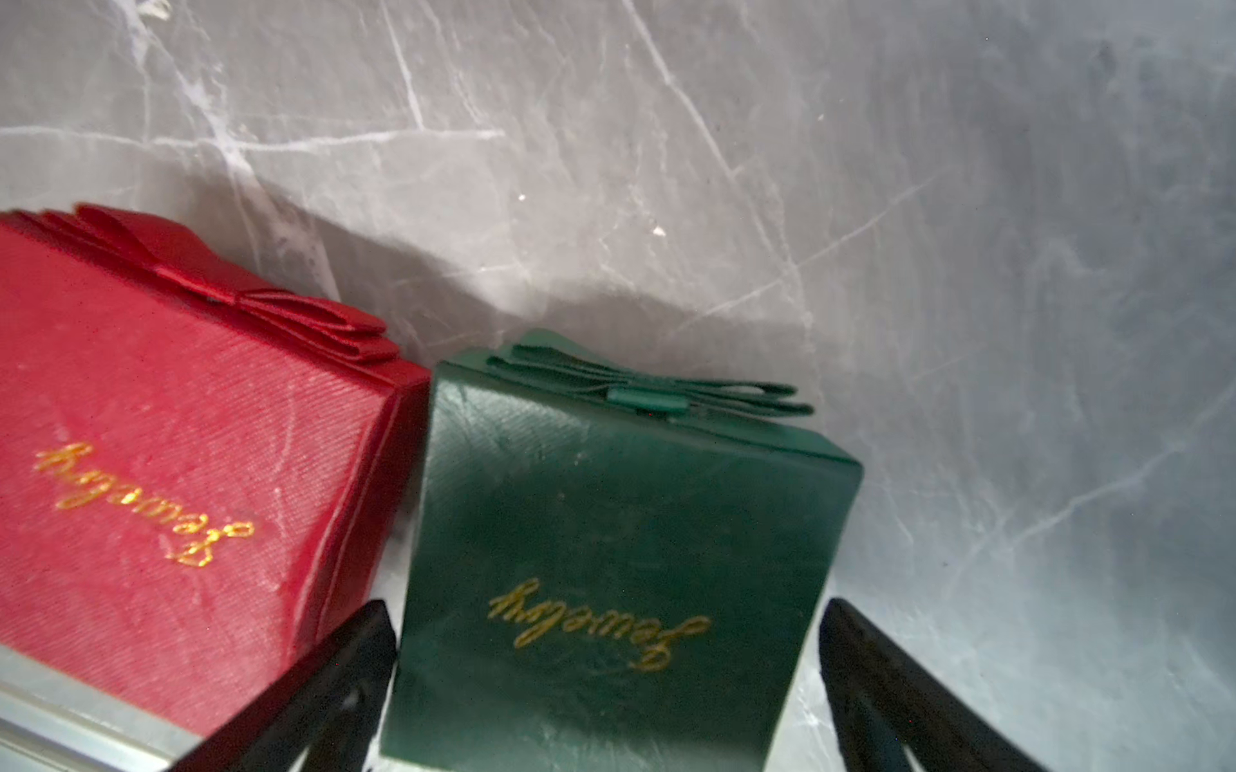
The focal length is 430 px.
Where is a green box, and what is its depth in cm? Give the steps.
Pixel: (602, 535)
Edge pixels: (416, 541), (819, 602)
Apparent span = sqrt((819 - 416)^2 + (602 - 541)^2) = 408 px
True span: about 8.0 cm
Depth = focal length * true span / apparent span = 430 * 8.0 / 408 = 8.4 cm
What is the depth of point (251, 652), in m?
0.092
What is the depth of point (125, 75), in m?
0.110
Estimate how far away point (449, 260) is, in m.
0.114
